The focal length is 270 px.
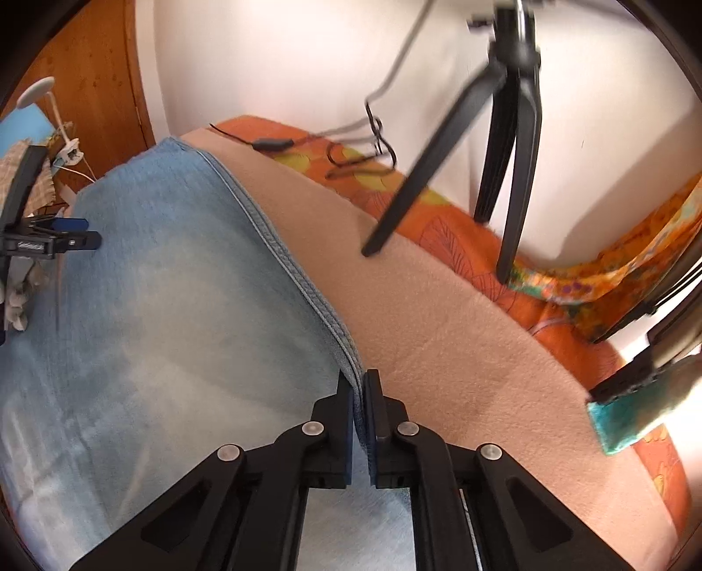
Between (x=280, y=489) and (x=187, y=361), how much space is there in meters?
0.122

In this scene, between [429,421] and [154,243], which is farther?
[154,243]

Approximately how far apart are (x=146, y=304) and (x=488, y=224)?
0.991 feet

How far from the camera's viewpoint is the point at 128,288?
0.530 feet

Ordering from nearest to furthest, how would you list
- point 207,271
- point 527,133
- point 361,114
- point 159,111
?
1. point 527,133
2. point 207,271
3. point 361,114
4. point 159,111

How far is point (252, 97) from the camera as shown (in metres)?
0.379

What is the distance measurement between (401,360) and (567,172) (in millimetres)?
198

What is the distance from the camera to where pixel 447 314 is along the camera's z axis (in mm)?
172

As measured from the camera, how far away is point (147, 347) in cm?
14.0

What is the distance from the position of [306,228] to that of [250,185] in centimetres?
9.6

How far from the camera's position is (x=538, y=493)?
4.2cm

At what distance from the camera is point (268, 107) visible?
0.369 metres

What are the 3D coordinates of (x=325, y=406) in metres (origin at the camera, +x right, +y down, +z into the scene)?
(-0.010, 0.037, 0.093)

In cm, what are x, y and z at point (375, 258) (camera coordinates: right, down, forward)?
(1.6, -3.2, 19.4)

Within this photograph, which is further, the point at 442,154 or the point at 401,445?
the point at 442,154

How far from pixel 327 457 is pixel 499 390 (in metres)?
0.123

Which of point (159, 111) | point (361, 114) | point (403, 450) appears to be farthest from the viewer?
point (159, 111)

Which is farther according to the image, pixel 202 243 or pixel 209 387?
pixel 202 243

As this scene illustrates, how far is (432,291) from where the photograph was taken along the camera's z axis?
0.594 feet

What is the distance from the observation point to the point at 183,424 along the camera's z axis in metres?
0.118

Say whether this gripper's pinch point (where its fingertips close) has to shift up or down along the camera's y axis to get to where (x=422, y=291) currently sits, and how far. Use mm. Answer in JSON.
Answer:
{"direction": "up", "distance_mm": 45}

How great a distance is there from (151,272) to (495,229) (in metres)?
0.308

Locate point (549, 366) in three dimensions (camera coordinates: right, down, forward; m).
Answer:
(0.141, 0.045, 0.153)

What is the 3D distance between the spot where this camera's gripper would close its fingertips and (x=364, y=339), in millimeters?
33

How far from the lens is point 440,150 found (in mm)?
133

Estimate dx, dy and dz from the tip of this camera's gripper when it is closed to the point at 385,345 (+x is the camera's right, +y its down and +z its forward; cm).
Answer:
(1.8, -1.2, 2.8)

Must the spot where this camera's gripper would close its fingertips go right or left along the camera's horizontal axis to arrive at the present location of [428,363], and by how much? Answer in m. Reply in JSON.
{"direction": "right", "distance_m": 0.042}
